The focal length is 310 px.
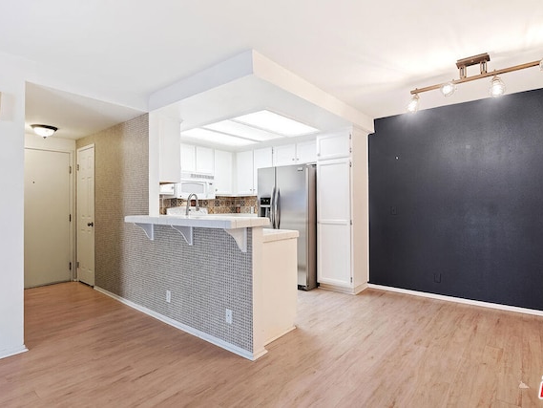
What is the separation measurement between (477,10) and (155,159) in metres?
3.22

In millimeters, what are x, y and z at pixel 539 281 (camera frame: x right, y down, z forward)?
(2850, 821, 3202)

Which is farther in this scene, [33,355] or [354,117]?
[354,117]

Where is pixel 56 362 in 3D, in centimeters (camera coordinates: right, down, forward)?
(-165, 122, 242)

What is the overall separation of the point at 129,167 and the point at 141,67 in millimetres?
1430

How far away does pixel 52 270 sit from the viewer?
486cm

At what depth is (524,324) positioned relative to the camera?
2977 mm

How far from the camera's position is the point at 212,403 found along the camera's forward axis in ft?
6.16

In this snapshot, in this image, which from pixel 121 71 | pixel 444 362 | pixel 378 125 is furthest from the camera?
pixel 378 125

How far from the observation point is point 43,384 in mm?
2126

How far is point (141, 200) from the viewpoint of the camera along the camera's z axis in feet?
11.9

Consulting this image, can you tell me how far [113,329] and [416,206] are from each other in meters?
3.77

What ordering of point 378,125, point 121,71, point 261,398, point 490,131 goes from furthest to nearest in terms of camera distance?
point 378,125 → point 490,131 → point 121,71 → point 261,398

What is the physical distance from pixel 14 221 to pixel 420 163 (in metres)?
4.34

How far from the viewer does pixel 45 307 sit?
12.2 ft

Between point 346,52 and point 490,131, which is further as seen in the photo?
point 490,131

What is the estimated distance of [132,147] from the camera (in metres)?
3.82

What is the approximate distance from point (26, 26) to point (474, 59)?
345cm

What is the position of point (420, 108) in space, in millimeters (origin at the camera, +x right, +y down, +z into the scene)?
(1901, -1217, 3886)

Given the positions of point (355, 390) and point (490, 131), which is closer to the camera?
point (355, 390)

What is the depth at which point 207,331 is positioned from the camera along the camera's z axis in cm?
276

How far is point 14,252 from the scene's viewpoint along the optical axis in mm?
2609

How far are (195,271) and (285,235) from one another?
908mm
